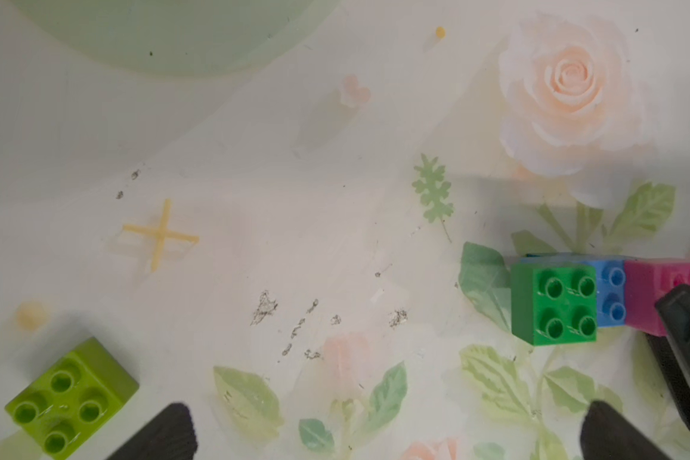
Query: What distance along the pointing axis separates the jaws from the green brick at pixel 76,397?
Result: It's 5.4 cm.
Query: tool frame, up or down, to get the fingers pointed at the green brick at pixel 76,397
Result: It's down in the gripper's frame.
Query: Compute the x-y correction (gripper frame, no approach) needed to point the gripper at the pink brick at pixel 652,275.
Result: It's 12.7 cm to the right and 3.0 cm down in the gripper's frame.
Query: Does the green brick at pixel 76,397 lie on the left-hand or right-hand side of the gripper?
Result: Left for the green brick at pixel 76,397.
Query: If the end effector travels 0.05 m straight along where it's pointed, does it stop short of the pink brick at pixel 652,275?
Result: yes
